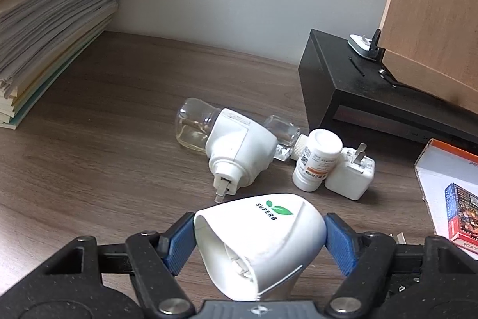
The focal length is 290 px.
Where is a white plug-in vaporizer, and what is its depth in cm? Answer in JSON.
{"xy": [263, 237], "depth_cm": 11.4}
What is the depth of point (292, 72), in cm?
46.4
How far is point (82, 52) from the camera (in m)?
0.368
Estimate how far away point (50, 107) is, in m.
0.271
